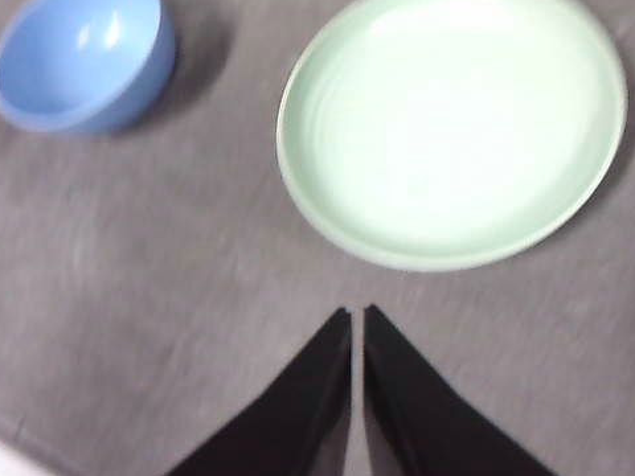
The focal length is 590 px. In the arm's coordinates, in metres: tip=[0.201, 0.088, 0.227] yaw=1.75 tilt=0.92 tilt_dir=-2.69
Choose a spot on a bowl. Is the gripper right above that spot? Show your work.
Bowl: at (82, 49)
Going straight down, the gripper lands at: (487, 436)
Offset right in the image ≈ -0.279 m
Offset up in the image ≈ 0.279 m
Image right, in the arm's axes = (cos(yaw), sin(yaw)) = (cos(1.75), sin(1.75)) = (-0.178, 0.984)
Image up, in the arm's axes = (-sin(yaw), cos(yaw)) = (-0.984, -0.178)
Move = offset right · image right + offset up · image up = -0.279 · (-0.178, 0.984) + 0.279 · (-0.984, -0.178) = (-0.225, -0.324) m
New position = tip + move = (0.201, 0.088) + (-0.225, -0.324) = (-0.024, -0.236) m
Distance to move = √((-0.225)² + (-0.324)²) = 0.394 m
Lined up (within 0.02 m)? 0.394 ≥ 0.02, so no
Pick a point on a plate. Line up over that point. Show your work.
Plate: at (451, 115)
Going straight down, the gripper lands at: (487, 436)
Offset right in the image ≈ -0.002 m
Offset up in the image ≈ 0.183 m
Image right, in the arm's axes = (cos(yaw), sin(yaw)) = (cos(1.75), sin(1.75)) = (-0.178, 0.984)
Image up, in the arm's axes = (-sin(yaw), cos(yaw)) = (-0.984, -0.178)
Move = offset right · image right + offset up · image up = -0.002 · (-0.178, 0.984) + 0.183 · (-0.984, -0.178) = (-0.180, -0.035) m
New position = tip + move = (0.201, 0.088) + (-0.180, -0.035) = (0.021, 0.053) m
Distance to move = √((-0.180)² + (-0.035)²) = 0.183 m
Lined up before moving (within 0.02 m)? 0.183 ≥ 0.02, so no
